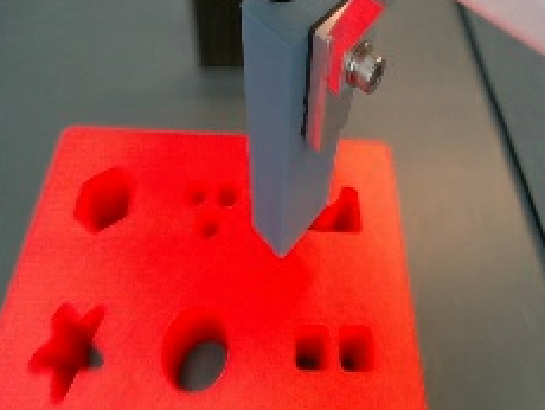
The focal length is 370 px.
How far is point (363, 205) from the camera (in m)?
0.242
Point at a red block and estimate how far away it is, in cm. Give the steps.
Position in the image: (143, 250)
Edges: (5, 304), (411, 304)
Size in the image = 411 - 5 = 406 px
True size: about 22.6 cm
Distance from the camera = focal length * true size / size in the image = 370 * 22.6 / 406 = 20.6 cm
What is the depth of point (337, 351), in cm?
20.0
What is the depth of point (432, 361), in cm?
24.8
